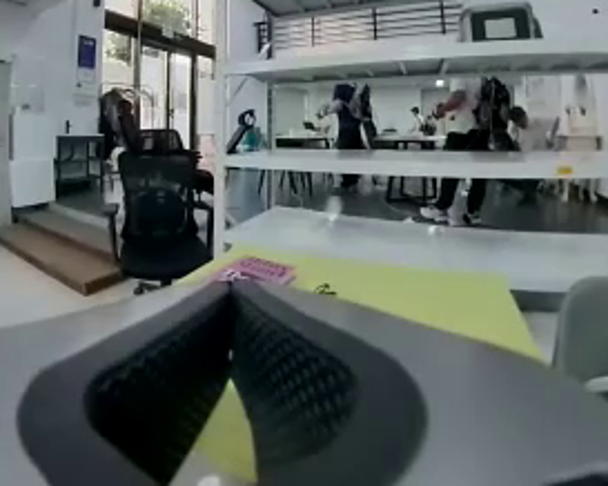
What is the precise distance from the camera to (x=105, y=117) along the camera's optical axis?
391.9 centimetres

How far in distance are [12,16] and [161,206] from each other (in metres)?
3.202

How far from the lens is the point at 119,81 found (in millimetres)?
4130

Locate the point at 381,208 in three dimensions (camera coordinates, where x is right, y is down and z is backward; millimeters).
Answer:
(796, -330, -3519)

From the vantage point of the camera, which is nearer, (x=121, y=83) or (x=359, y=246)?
(x=359, y=246)

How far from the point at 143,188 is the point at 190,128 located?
14.694 ft

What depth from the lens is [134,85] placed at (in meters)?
4.409

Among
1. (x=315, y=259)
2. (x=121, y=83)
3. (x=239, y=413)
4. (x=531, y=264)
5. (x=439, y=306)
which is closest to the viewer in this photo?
(x=239, y=413)

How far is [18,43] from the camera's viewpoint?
247.1 cm

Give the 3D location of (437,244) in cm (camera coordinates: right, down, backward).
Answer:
(61.1, 2.4, -159.5)

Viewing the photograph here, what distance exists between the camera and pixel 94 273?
2.233m

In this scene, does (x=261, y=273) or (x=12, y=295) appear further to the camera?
(x=12, y=295)

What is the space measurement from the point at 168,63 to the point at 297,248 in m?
5.170

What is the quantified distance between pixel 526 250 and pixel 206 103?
243.11 inches

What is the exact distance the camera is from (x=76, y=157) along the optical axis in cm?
353.6

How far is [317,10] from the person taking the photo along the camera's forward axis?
1623 millimetres

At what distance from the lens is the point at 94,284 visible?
2.155 m

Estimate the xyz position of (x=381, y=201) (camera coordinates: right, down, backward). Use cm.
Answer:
(87.2, -43.3, -383.3)

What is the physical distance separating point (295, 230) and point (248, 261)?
0.777 metres

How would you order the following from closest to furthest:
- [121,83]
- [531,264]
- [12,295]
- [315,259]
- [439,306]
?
[439,306] < [315,259] < [531,264] < [12,295] < [121,83]

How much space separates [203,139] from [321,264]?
5.906 meters

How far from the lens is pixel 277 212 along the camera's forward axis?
78.59 inches

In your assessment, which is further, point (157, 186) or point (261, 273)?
point (157, 186)
